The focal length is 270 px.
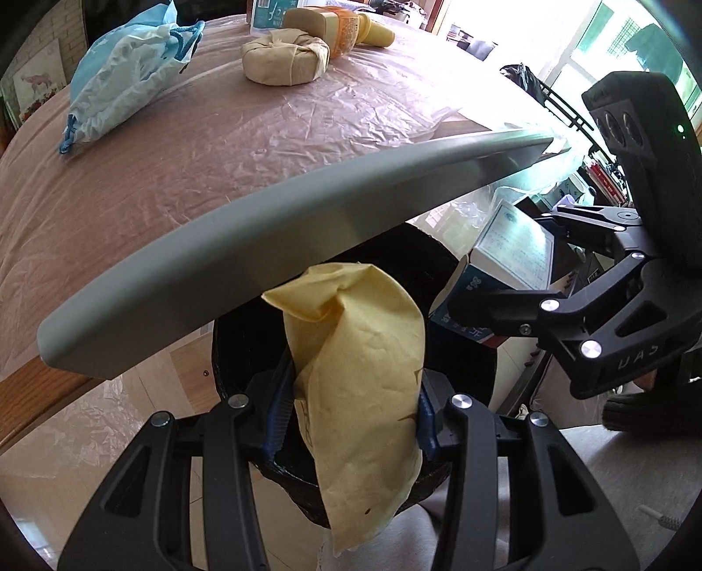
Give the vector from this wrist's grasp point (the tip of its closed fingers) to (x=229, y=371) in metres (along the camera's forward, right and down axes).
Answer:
(0.027, -0.077, 0.020)

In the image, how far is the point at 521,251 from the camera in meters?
0.112

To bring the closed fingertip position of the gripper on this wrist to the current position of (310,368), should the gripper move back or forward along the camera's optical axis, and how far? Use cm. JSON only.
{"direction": "back", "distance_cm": 4.0}

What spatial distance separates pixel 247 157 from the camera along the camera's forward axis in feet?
0.279

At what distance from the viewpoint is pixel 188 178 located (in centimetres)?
7.7

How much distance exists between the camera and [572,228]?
12.6 cm

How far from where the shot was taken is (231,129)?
9.1cm

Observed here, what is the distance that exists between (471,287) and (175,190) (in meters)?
0.125

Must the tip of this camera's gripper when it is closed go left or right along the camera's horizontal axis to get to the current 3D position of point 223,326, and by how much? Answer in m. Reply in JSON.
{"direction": "left", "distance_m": 0.082}

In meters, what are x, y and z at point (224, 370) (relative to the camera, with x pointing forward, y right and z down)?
(0.155, -0.080, 0.053)

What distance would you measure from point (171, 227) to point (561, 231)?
0.203 metres

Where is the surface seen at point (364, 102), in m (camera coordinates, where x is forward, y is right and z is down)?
(0.115, 0.008, -0.094)

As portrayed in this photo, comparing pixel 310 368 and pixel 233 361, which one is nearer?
pixel 310 368

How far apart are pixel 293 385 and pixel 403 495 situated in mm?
62

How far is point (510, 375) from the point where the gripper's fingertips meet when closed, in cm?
100.7

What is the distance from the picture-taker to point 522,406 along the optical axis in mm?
639

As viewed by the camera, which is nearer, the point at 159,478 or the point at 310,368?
the point at 159,478

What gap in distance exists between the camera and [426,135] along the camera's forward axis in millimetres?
110

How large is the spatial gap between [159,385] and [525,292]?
49.1 centimetres

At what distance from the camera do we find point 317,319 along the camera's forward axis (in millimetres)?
90

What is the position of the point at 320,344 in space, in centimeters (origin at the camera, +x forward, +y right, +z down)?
(9.1, -1.0, 1.9)

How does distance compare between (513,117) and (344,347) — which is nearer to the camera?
(344,347)

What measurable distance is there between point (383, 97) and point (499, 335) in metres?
0.134

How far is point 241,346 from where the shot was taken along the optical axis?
0.171 metres

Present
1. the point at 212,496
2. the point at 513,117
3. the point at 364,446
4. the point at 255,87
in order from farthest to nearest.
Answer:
the point at 513,117
the point at 255,87
the point at 364,446
the point at 212,496

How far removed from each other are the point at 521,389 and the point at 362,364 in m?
0.895

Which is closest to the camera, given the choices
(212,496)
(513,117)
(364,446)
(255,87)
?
(212,496)
